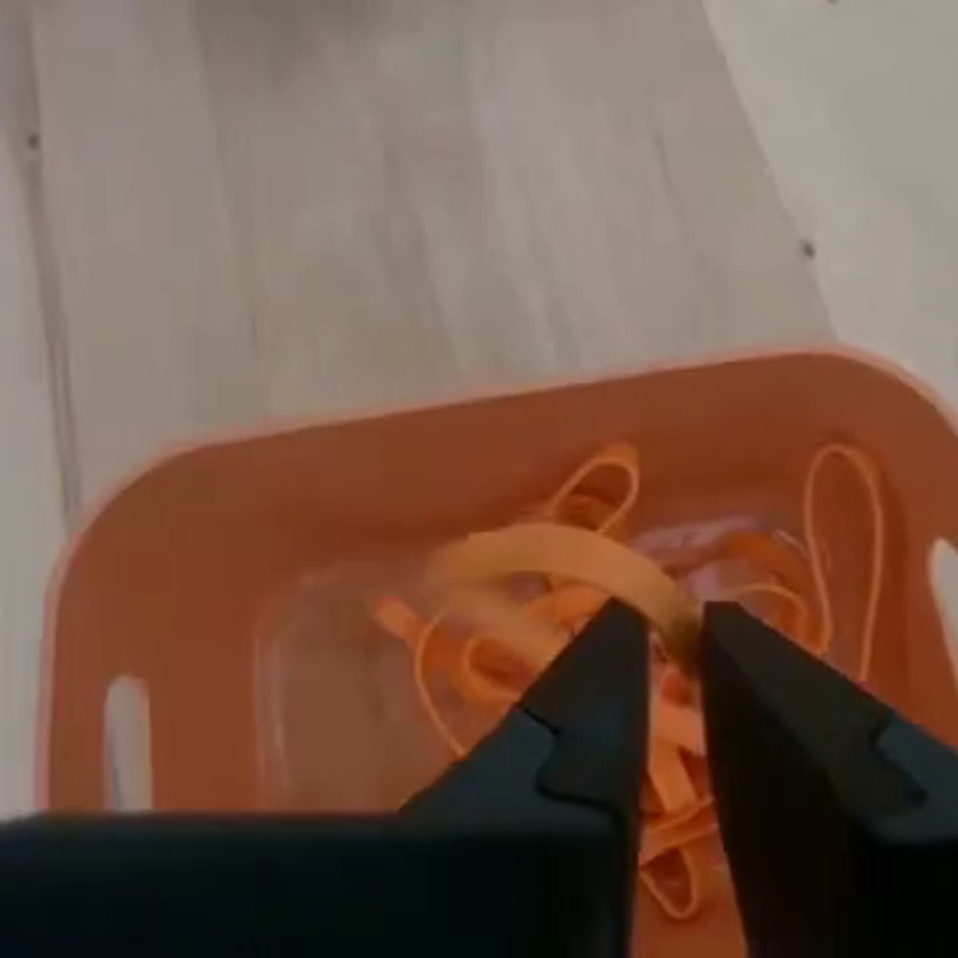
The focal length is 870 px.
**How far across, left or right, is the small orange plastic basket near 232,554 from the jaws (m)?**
Left 0.083 m.

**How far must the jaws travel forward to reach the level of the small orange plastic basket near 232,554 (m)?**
0.059 m.

